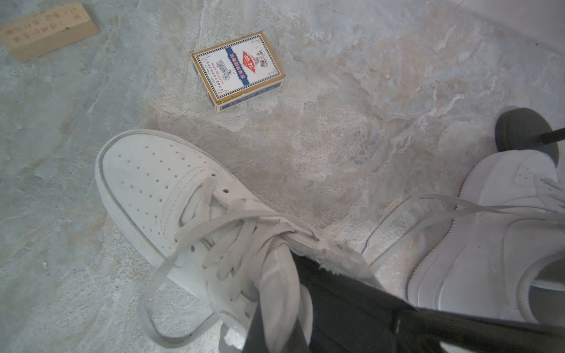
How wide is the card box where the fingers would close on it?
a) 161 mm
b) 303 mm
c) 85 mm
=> c)
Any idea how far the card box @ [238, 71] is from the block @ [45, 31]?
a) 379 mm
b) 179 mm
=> b)
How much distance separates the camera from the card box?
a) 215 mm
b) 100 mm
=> a)
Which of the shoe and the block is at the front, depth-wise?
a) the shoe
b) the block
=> a)
